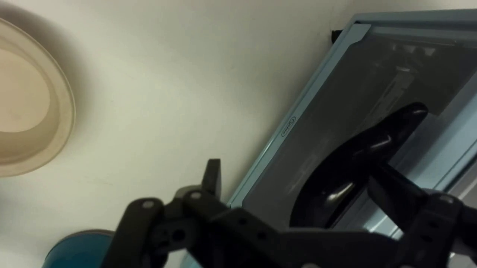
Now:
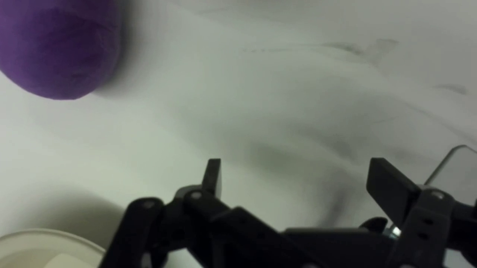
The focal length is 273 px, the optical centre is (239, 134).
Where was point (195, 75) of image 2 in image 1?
out of view
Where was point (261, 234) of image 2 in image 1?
on the gripper
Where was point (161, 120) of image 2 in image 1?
out of view
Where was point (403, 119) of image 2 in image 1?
out of view
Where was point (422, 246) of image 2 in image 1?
on the gripper
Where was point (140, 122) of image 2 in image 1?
out of view
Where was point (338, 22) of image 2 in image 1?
out of view
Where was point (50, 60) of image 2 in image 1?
out of view
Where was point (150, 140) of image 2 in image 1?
out of view
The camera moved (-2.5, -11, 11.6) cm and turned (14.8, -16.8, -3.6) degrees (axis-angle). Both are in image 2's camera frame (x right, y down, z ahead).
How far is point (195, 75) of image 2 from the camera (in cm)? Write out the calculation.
Same point in image 1: out of view, so can't triangulate
Estimated depth ~ 18.9 cm
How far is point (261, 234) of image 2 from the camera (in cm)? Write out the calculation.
Same point in image 1: it moves with the camera, so can't triangulate
Estimated depth ~ 8.6 cm
